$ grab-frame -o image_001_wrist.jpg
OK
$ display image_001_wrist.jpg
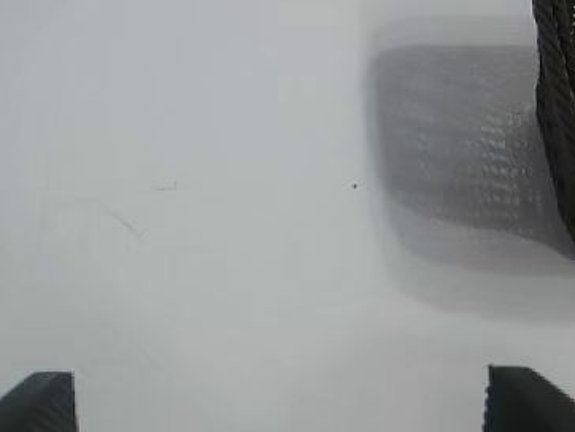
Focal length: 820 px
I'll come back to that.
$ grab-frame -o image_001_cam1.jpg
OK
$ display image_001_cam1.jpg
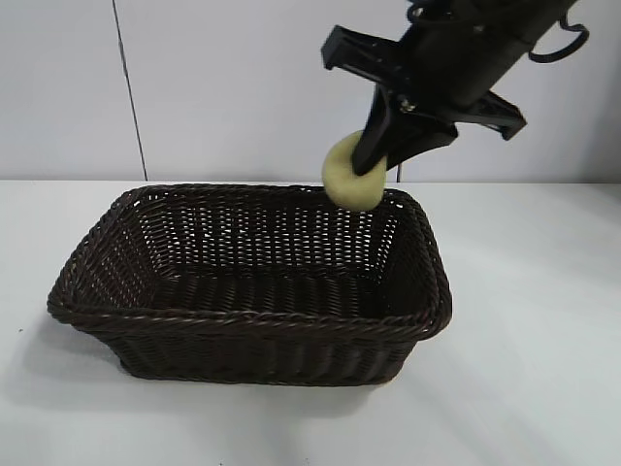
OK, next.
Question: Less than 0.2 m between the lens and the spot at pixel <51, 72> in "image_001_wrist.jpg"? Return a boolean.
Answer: False

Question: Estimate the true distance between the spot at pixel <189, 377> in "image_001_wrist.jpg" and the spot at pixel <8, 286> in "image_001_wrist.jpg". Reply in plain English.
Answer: The distance separating the spot at pixel <189, 377> in "image_001_wrist.jpg" and the spot at pixel <8, 286> in "image_001_wrist.jpg" is roughly 0.108 m.

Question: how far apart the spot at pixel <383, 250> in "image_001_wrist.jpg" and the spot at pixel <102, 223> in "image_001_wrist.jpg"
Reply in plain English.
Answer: The spot at pixel <383, 250> in "image_001_wrist.jpg" and the spot at pixel <102, 223> in "image_001_wrist.jpg" sit about 0.152 m from each other.

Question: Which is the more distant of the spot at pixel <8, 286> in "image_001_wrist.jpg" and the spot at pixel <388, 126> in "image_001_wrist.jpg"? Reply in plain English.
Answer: Between the spot at pixel <8, 286> in "image_001_wrist.jpg" and the spot at pixel <388, 126> in "image_001_wrist.jpg", the more distant from the lens is the spot at pixel <388, 126> in "image_001_wrist.jpg".

